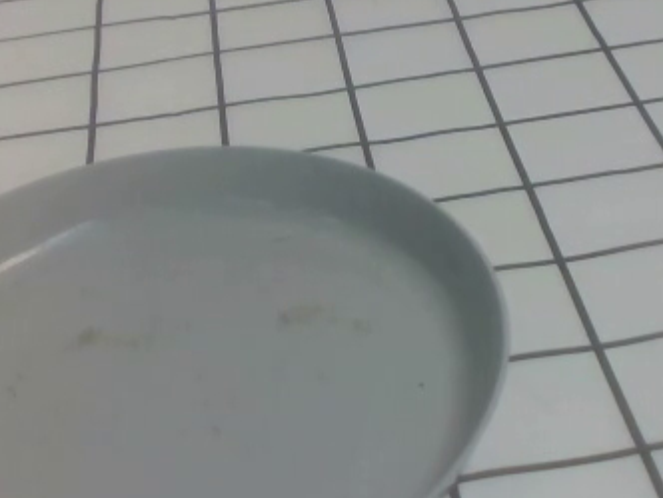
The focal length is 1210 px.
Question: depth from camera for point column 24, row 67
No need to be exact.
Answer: about 511 mm

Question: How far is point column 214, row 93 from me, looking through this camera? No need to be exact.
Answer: about 476 mm

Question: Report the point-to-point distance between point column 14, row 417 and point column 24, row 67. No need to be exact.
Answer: about 215 mm

